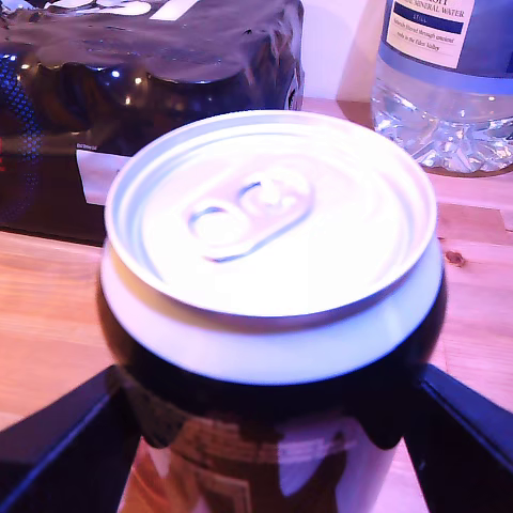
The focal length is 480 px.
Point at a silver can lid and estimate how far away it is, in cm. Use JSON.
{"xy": [260, 213], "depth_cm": 9.0}
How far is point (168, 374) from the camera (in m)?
0.077
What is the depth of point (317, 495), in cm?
9.1
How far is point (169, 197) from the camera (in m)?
0.094
